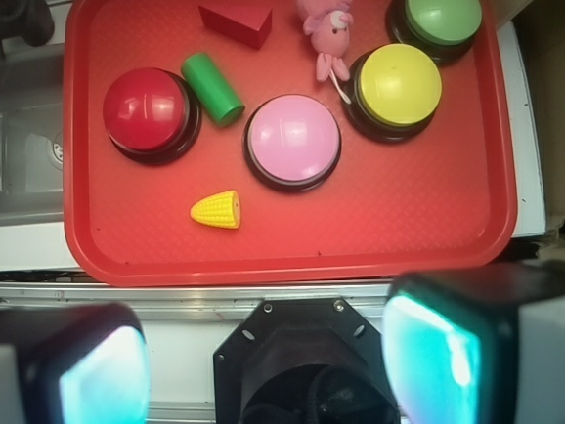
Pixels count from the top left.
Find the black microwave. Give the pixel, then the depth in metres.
No black microwave in this image.

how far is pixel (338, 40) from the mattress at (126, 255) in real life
Can't see any mattress.

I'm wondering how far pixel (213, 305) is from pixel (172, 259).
Approx. 0.056 meters.

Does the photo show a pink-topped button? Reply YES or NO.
YES.

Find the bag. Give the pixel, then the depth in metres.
No bag visible.

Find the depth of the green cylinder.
Approx. 0.268 meters.

